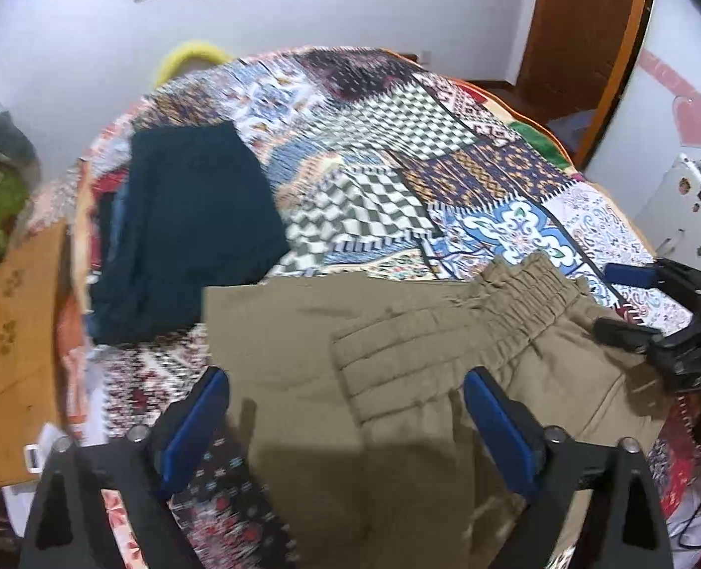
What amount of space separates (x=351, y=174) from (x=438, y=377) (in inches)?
9.73

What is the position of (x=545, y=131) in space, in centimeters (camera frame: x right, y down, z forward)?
(35.8, -28.1, 42.5)

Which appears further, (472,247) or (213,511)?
(472,247)

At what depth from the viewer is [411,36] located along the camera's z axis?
127.1cm

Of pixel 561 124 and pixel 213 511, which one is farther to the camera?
pixel 561 124

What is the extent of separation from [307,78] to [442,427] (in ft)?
2.094

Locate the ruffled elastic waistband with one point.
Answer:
(394, 374)

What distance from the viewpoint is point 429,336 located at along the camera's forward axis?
0.162 meters

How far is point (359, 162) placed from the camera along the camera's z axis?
1.129ft

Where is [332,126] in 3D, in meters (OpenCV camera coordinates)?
(-0.029, -0.265, 0.467)

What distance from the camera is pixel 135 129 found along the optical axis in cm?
42.5

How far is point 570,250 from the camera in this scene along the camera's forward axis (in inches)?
12.08

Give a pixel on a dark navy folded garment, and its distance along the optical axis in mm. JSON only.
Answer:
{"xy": [185, 225], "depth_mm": 319}

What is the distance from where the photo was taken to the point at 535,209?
34.4 centimetres

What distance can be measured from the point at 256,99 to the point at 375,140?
293 mm

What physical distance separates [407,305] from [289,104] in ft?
1.658

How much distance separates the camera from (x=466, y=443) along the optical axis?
4.60 inches

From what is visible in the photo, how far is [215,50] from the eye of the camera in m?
0.933

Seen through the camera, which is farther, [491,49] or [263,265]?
[491,49]
